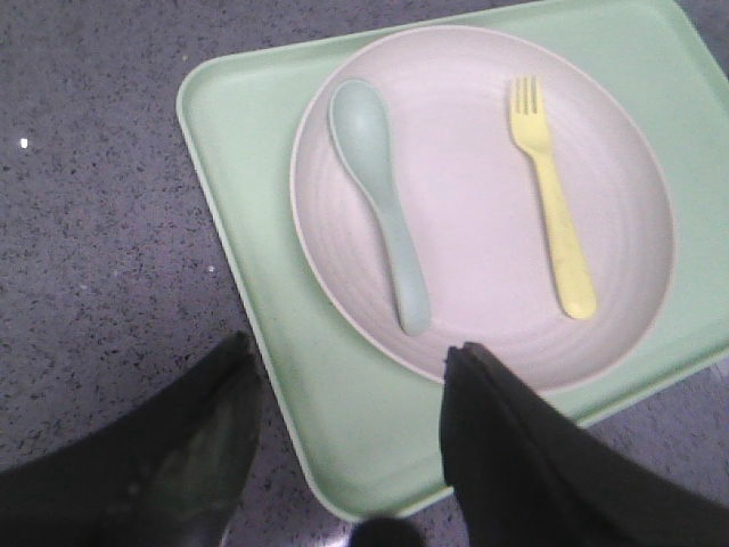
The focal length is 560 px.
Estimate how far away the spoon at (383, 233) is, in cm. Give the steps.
True size ≈ 14.7 cm
Edge pixels: (349, 80), (406, 332)
Apparent size = √((406 − 349)² + (332 − 80)²) = 258 px
Depth = focal length × true size ÷ apparent size = 560 × 14.7 ÷ 258 = 31.9 cm
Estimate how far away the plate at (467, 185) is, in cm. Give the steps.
True size ≈ 22.2 cm
Edge pixels: (290, 187), (672, 225)
Apparent size = √((672 − 290)² + (225 − 187)²) = 384 px
Depth = focal length × true size ÷ apparent size = 560 × 22.2 ÷ 384 = 32.4 cm
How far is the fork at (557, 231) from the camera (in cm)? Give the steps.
True size ≈ 16.2 cm
Edge pixels: (518, 77), (580, 318)
Apparent size = √((580 − 518)² + (318 − 77)²) = 249 px
Depth = focal length × true size ÷ apparent size = 560 × 16.2 ÷ 249 = 36.4 cm
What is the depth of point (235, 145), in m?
0.317
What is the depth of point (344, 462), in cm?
27.2
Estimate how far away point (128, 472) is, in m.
0.069
